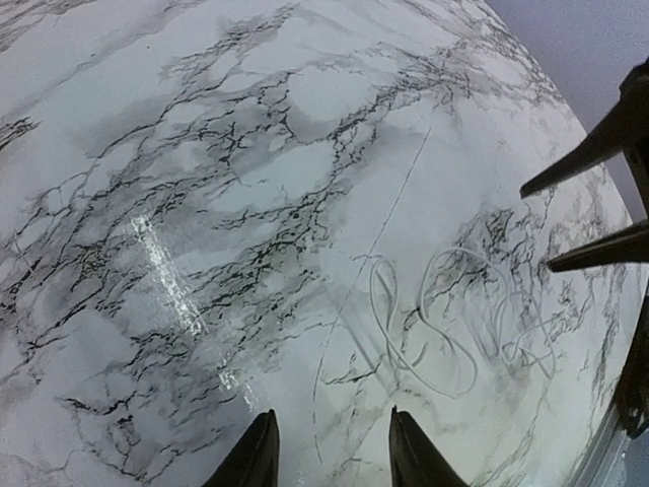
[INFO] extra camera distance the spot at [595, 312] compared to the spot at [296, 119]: 67 mm.
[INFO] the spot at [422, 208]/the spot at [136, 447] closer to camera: The spot at [136, 447].
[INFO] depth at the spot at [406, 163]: 200 mm.
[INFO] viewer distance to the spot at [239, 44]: 183 mm.
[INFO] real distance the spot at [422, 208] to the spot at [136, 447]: 188 mm.
